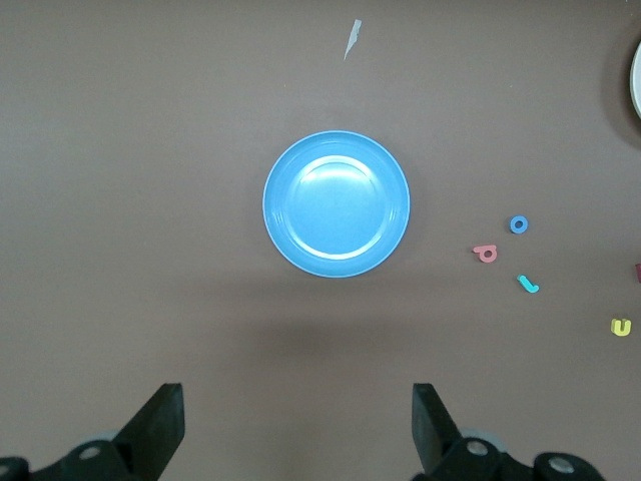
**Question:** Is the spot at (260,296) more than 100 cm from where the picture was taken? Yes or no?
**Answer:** No.

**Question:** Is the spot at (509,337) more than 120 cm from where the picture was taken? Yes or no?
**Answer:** No.

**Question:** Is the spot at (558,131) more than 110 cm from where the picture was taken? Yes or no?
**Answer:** No.

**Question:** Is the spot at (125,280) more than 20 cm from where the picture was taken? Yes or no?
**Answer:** Yes.

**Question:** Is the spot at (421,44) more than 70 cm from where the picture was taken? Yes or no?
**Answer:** No.

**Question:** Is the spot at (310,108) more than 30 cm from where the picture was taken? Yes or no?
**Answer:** Yes.

